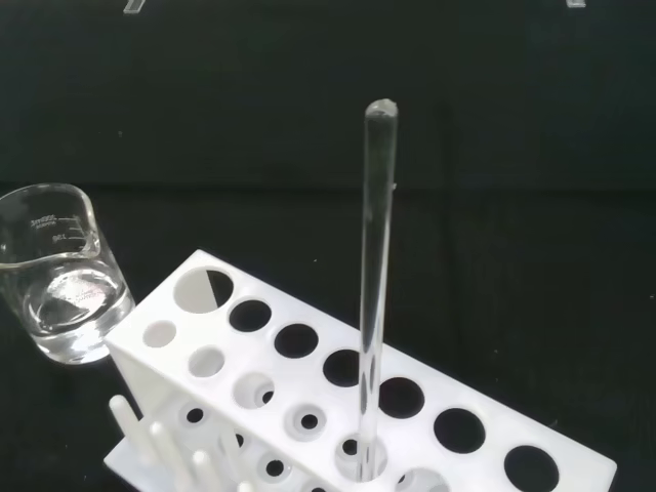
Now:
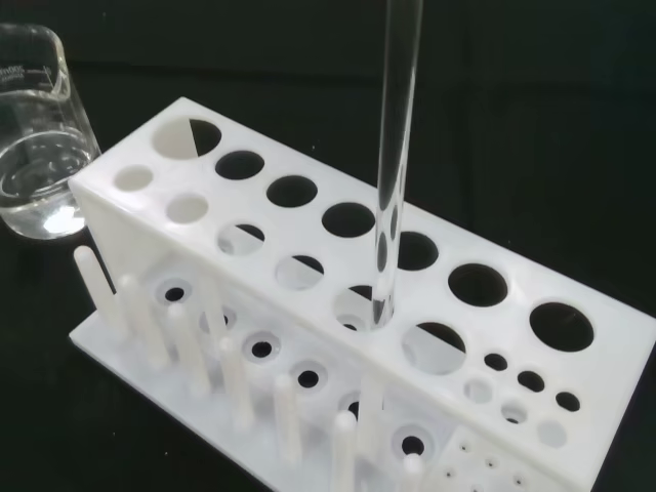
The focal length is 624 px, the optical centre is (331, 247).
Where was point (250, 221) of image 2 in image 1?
[261, 373]
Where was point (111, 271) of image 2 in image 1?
[138, 402]
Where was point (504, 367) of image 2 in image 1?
out of view
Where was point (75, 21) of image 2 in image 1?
[94, 141]
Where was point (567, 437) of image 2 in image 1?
out of view
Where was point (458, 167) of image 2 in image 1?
[446, 276]
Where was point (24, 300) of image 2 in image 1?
[60, 427]
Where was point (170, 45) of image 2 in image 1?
[182, 163]
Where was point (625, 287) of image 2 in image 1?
[601, 392]
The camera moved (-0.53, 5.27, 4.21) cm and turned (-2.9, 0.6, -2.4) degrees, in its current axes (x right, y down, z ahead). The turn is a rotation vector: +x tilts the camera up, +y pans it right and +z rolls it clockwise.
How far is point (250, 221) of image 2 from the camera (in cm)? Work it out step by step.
In image 1: (261, 373)
Lens distortion: small
With the camera's turn undone = (261, 373) rotated by (2.9, -0.6, 2.4) degrees = (250, 337)
Parallax in y = 337 - 221 = 116 px
Pixels from centre = 337 - 247 = 90 px
Depth = (focal length · move down - pixels from centre · move ahead) / parallax = (624 · 5.27 - 90 · 4.21) / 116 = (3288.48 - 378.9) / 116 = 2909.58 / 116 = 25.1 cm
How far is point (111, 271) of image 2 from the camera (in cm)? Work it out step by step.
In image 1: (138, 402)
Lens distortion: small
With the camera's turn undone = (138, 402) rotated by (2.9, -0.6, 2.4) degrees = (127, 361)
Parallax in y = 361 - 271 = 90 px
Pixels from centre = 361 - 247 = 114 px
Depth = (focal length · move down - pixels from centre · move ahead) / parallax = (624 · 5.27 - 114 · 4.21) / 90 = (3288.48 - 479.94) / 90 = 2808.54 / 90 = 31.2 cm
